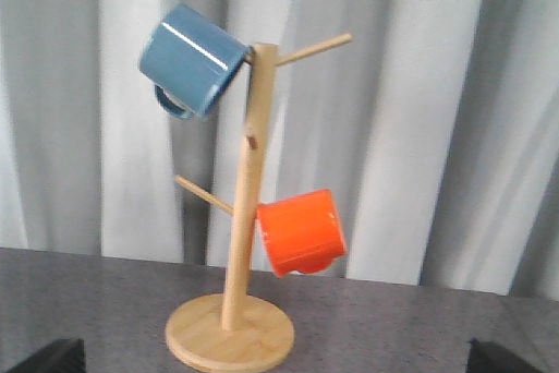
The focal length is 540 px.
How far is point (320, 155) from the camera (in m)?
0.638
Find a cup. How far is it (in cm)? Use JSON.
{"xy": [193, 59], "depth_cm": 41.9}
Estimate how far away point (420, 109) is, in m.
0.589
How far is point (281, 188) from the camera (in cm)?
64.2
